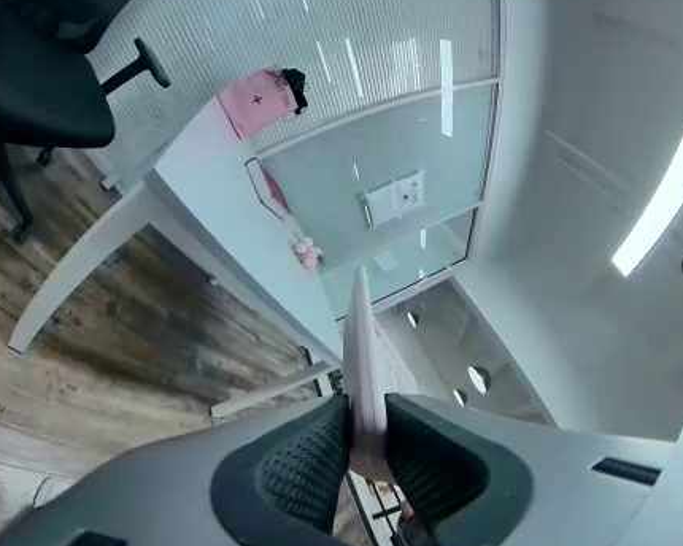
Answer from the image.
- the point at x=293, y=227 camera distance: 1.4 meters.
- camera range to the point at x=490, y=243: 2.8 meters.
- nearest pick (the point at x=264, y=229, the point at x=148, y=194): The point at x=148, y=194.
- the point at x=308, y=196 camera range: 1.6 meters.
